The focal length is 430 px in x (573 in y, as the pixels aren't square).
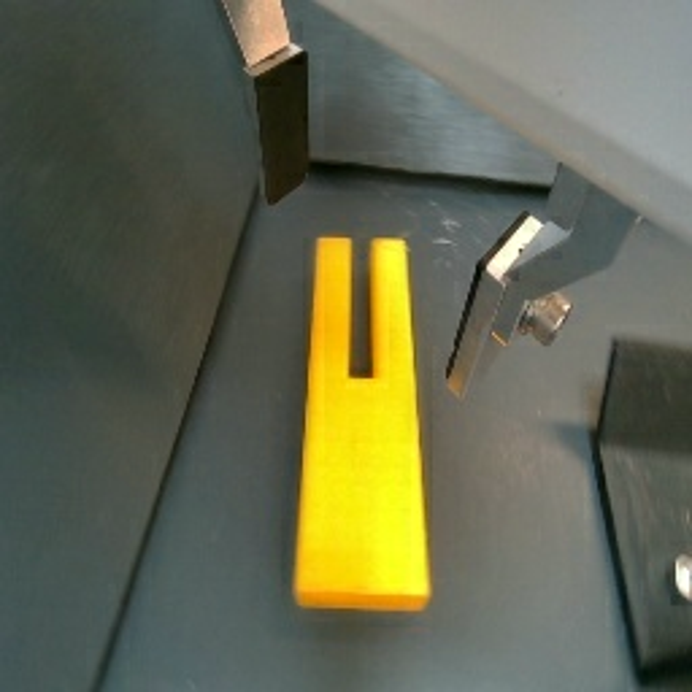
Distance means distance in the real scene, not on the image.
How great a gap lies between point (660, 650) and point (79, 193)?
286mm

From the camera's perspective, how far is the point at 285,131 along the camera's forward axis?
5.70 inches

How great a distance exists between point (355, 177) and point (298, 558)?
0.213 m

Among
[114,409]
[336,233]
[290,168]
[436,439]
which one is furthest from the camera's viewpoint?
[336,233]

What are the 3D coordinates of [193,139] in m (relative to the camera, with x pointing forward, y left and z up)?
(0.256, 0.088, 0.095)

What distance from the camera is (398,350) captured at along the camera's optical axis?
0.215m

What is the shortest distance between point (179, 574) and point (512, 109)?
0.606ft

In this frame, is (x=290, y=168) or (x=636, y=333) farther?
(x=636, y=333)

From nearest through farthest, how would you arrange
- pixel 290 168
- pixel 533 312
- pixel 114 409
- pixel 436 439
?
pixel 533 312, pixel 290 168, pixel 114 409, pixel 436 439

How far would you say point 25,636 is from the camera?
146 mm

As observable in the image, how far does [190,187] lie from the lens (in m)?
0.246

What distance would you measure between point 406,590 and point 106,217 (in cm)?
18.5

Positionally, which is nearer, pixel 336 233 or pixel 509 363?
pixel 509 363

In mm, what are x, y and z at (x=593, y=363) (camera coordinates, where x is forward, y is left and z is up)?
(236, -143, -6)

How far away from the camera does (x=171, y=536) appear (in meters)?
0.192

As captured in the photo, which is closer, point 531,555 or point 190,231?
point 531,555

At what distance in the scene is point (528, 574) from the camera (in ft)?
0.605

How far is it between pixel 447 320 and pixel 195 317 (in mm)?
143

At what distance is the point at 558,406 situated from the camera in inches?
8.77

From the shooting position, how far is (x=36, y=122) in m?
0.186

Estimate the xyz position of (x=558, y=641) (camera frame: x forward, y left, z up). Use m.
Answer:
(0.173, -0.091, -0.091)

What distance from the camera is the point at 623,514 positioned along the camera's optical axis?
0.189 metres

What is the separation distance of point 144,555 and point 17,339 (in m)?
0.085
